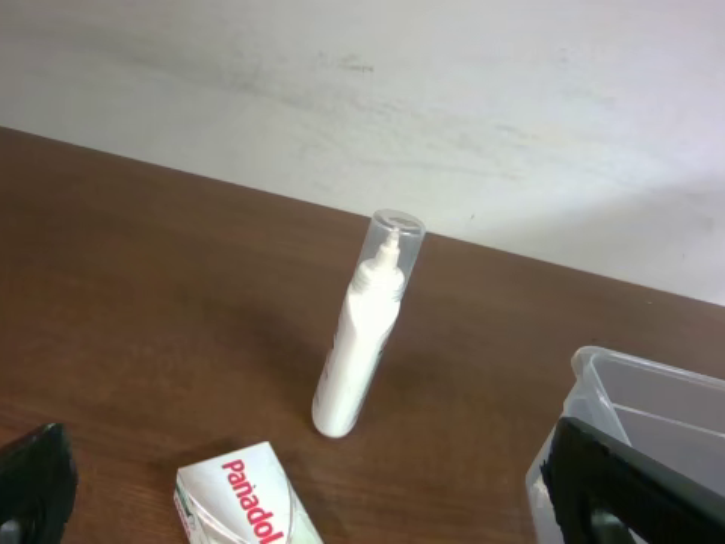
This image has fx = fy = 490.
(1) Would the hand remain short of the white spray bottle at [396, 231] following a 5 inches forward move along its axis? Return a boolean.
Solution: True
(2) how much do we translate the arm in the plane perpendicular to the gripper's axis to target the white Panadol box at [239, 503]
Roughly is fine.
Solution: Left: 1 inch, down: 5 inches
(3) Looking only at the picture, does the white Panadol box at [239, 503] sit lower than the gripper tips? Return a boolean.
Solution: True
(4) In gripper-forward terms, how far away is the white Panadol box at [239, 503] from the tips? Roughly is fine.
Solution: 3 inches
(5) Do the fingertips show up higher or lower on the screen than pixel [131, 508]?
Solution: Higher
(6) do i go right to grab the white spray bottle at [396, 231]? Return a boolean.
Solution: True
